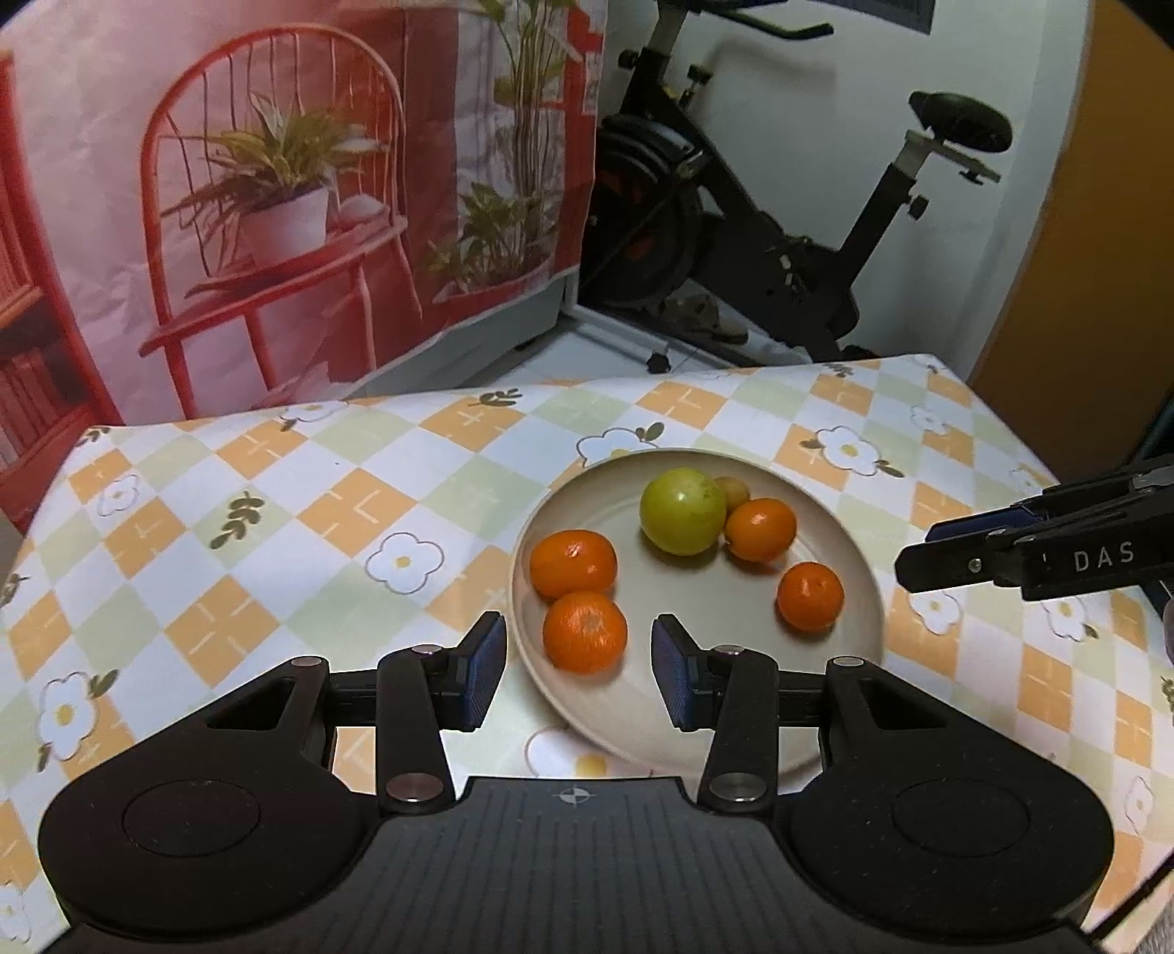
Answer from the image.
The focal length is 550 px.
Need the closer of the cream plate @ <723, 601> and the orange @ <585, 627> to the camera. The orange is the nearer one.
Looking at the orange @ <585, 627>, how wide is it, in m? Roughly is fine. 0.04 meters
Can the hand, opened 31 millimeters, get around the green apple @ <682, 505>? no
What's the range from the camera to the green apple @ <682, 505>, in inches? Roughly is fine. Estimated at 11 inches.
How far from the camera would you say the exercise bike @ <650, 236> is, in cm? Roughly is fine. It's roughly 118 centimeters from the lens.
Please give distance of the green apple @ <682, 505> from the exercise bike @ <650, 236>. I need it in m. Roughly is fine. Looks like 1.10 meters.
